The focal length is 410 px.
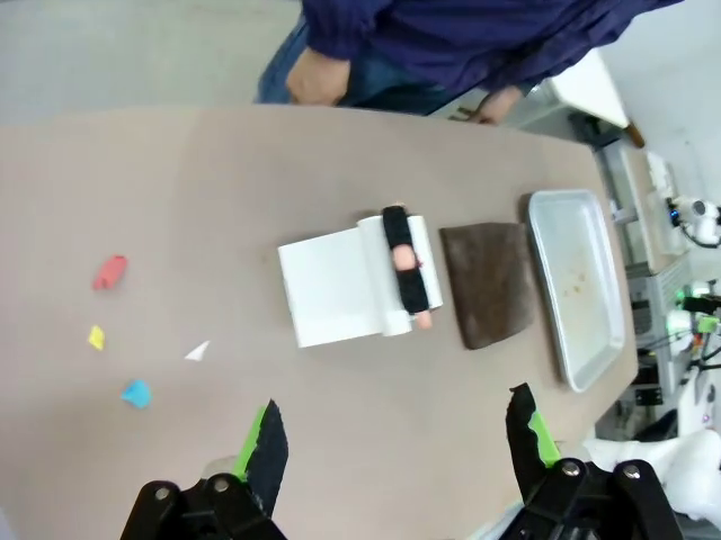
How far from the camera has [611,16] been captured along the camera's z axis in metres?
0.422

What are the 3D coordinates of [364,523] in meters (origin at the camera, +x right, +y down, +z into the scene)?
(0.004, 0.276, 0.399)

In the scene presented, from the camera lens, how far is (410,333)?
0.473 metres

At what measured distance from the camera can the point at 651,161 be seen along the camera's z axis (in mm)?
1752

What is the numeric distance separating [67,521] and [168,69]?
128.0 centimetres

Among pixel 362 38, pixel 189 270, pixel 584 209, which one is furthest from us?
pixel 584 209

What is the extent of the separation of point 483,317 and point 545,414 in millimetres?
234

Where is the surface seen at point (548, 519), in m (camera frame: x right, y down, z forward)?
(0.041, 0.053, 0.072)

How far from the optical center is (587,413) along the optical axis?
0.683 m

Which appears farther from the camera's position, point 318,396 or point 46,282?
point 318,396

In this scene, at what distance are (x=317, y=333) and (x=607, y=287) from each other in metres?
0.702

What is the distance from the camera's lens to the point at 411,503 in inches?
17.16

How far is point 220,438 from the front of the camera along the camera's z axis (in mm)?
337

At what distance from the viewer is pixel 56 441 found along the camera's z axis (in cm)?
25.6

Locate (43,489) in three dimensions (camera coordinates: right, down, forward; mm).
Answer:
(-271, 183, 238)

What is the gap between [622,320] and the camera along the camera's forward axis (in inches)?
30.95

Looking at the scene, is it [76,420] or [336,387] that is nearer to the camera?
[76,420]

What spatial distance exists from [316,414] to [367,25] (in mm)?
438

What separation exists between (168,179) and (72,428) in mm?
241

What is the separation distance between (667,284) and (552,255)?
1.473m

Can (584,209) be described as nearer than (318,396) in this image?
No

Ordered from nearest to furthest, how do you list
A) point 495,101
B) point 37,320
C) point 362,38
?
point 37,320 → point 362,38 → point 495,101

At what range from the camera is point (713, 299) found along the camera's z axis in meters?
0.497
